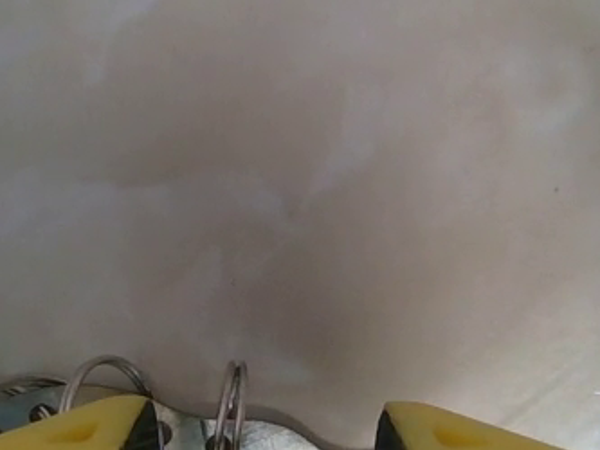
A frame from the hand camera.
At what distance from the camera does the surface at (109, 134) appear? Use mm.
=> 111 mm
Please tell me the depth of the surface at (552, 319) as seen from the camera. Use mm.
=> 118 mm
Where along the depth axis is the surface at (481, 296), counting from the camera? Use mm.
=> 117 mm
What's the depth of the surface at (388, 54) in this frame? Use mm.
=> 112 mm
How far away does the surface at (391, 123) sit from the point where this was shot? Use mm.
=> 113 mm
